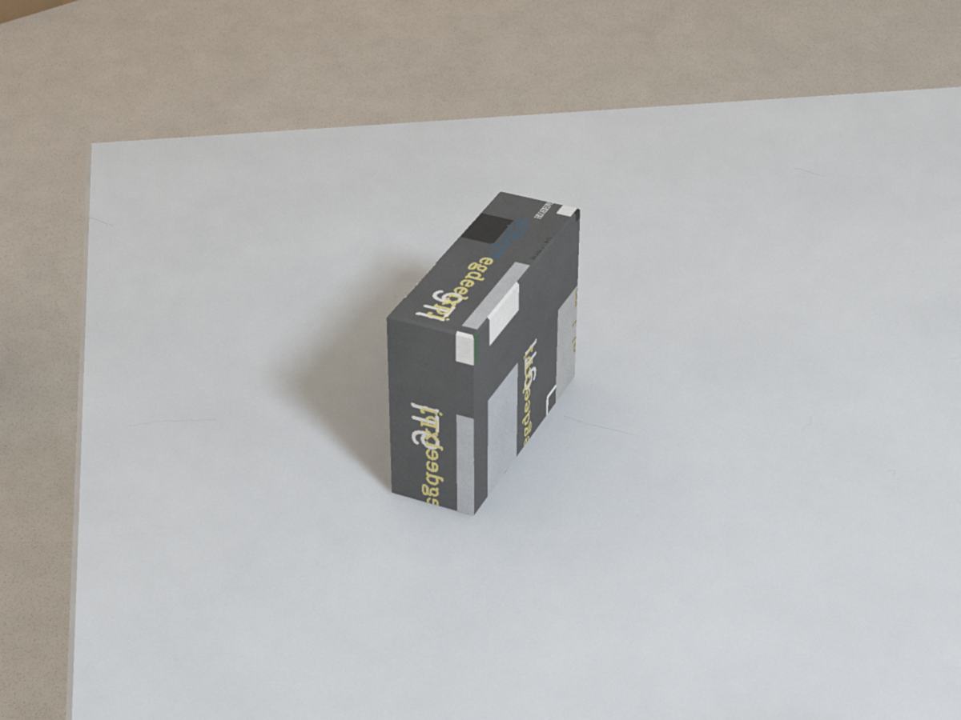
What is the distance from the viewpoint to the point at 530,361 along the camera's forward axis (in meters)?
0.648

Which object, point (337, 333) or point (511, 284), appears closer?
point (511, 284)

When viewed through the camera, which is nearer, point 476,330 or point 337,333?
point 476,330

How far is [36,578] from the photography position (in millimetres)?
1814

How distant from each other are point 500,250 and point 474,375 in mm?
52

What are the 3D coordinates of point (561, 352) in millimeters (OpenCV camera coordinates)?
(27, -3, 676)

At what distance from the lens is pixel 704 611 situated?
1.954 ft

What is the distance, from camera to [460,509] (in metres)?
0.633

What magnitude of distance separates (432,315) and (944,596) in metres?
0.175

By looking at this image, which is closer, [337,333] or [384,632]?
[384,632]

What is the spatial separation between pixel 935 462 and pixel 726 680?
5.12 inches

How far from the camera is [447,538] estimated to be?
0.624 meters

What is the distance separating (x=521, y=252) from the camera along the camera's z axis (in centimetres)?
63.5

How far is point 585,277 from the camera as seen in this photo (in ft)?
2.469

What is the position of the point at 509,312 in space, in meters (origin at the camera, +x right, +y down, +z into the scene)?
(0.009, -0.015, 0.618)

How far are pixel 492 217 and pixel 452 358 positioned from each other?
0.070 metres

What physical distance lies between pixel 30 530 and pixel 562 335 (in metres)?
1.291

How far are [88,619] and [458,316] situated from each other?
0.465 ft

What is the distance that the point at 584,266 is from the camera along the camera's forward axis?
75.9cm

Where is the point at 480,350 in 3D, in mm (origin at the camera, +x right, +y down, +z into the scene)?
(0, -3, 602)

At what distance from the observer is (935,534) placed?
626 millimetres
